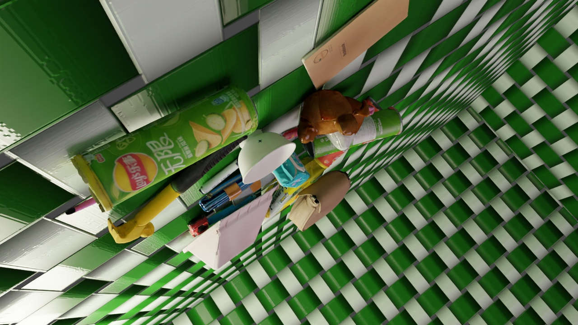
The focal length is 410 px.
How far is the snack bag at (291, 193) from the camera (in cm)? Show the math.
Opposite edges: (265, 219), (321, 164)
Physical span across the view ≈ 22.9 cm
Span in the image = sqrt((321 - 265)^2 + (219 - 164)^2) = 78 px
Distance from the camera = focal length * physical span / span in the image = 410 * 22.9 / 78 = 120.4 cm
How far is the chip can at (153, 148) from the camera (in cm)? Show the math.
Opposite edges: (87, 185), (252, 102)
Physical span across the view ≈ 22.6 cm
Span in the image = sqrt((252 - 87)^2 + (185 - 102)^2) = 185 px
Distance from the camera = focal length * physical span / span in the image = 410 * 22.6 / 185 = 50.1 cm
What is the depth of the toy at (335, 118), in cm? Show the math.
Opposite edges: (299, 118), (373, 105)
Physical span across the view ≈ 15.0 cm
Span in the image = sqrt((373 - 299)^2 + (118 - 105)^2) = 75 px
Distance from the camera = focal length * physical span / span in the image = 410 * 15.0 / 75 = 82.0 cm
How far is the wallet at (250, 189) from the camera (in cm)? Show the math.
Opposite edges: (231, 201), (274, 176)
Physical span across the view ≈ 11.8 cm
Span in the image = sqrt((274 - 231)^2 + (201 - 176)^2) = 50 px
Distance from the camera = focal length * physical span / span in the image = 410 * 11.8 / 50 = 96.8 cm
